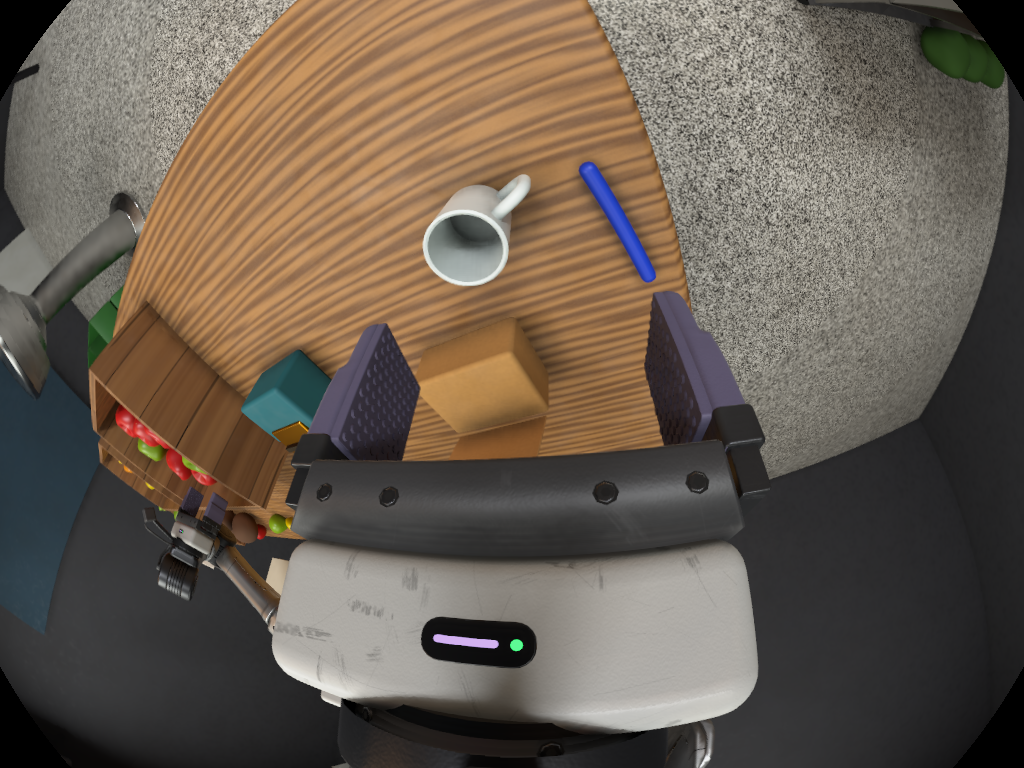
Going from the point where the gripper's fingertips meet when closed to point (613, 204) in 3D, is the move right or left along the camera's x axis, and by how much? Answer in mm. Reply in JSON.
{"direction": "right", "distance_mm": 91}

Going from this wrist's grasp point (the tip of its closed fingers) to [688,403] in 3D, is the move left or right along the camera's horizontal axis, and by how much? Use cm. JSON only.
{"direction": "right", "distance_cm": 4.1}

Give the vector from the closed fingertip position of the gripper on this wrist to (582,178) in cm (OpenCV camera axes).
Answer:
(6.1, -17.4, 15.1)

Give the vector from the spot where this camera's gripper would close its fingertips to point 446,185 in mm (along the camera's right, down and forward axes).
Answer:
(-67, -179, 172)

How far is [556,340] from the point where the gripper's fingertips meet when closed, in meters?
0.320

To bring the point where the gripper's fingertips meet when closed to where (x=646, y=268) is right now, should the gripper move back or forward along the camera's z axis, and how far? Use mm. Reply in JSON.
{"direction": "forward", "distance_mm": 208}

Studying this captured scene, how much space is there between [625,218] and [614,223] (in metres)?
0.012

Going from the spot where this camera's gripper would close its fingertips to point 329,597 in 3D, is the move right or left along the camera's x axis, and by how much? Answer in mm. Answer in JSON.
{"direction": "left", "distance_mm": 39}

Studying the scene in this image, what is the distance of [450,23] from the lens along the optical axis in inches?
7.16

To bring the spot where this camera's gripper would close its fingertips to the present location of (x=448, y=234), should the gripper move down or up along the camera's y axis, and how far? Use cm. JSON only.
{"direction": "up", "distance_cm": 13.0}

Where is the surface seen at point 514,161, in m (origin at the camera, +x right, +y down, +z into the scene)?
(0.002, -0.207, 0.283)

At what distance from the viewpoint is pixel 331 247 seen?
35.3 centimetres

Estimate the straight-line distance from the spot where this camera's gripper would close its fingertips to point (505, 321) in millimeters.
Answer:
290

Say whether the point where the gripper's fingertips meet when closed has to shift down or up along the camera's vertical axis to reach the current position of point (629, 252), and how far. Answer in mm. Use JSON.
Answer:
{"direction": "up", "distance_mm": 120}

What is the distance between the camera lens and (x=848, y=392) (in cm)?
162.7

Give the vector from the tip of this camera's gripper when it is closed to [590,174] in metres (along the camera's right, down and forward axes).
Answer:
(0.067, -0.173, 0.141)

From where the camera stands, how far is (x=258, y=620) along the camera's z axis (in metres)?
2.362

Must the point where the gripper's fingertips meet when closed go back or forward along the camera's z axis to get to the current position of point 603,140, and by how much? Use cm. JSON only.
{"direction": "forward", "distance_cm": 13.0}

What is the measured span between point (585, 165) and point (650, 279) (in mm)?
141
